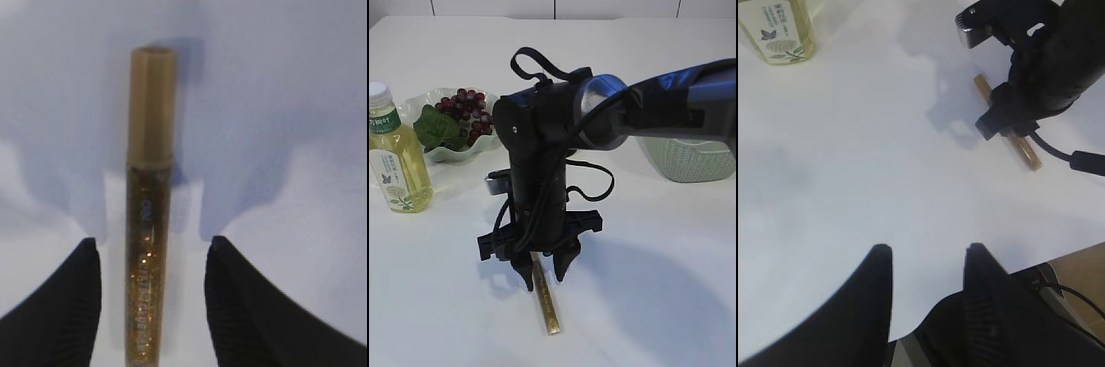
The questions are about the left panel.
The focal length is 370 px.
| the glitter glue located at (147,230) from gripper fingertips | 0.2 in |
